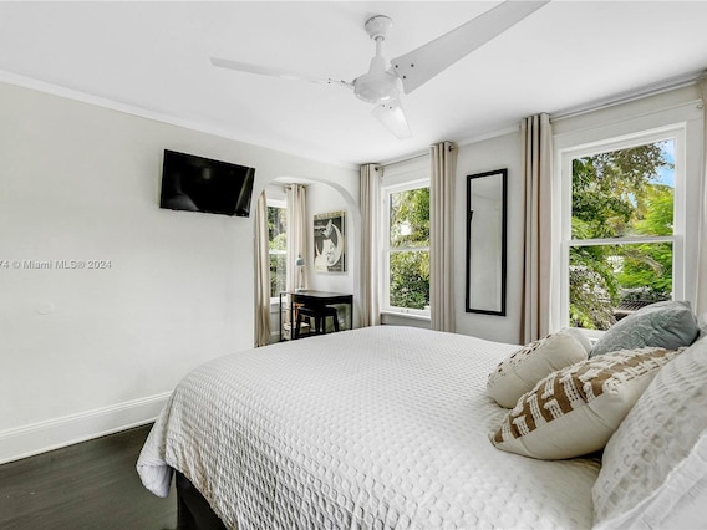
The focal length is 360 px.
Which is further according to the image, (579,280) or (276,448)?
(579,280)

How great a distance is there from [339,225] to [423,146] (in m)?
1.96

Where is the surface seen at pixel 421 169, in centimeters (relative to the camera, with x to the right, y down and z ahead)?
(75, -105, 402)

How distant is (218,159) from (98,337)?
5.55 feet

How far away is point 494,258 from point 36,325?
3.50 meters

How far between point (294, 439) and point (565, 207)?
9.45 feet

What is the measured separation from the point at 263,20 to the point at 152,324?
7.47 ft

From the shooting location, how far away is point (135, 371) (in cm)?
276

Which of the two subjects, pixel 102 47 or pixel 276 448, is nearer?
pixel 276 448

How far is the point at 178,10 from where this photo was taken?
1709 mm

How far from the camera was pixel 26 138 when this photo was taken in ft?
7.58

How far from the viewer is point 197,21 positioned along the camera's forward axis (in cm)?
179

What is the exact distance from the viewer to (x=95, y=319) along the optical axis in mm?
2571

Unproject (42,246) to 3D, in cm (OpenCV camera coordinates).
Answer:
(-204, -12, 237)

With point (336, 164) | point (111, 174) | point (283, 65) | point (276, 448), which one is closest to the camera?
point (276, 448)

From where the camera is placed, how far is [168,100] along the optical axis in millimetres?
2644

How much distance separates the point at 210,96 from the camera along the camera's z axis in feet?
8.51

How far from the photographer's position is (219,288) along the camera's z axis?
3242mm

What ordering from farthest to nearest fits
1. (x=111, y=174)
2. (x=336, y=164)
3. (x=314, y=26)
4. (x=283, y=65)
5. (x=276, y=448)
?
(x=336, y=164)
(x=111, y=174)
(x=283, y=65)
(x=314, y=26)
(x=276, y=448)

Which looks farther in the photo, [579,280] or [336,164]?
[336,164]

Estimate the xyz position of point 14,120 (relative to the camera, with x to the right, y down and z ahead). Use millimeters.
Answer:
(-2126, -909, 2265)

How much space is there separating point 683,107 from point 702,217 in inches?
29.0

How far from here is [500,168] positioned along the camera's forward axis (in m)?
3.28
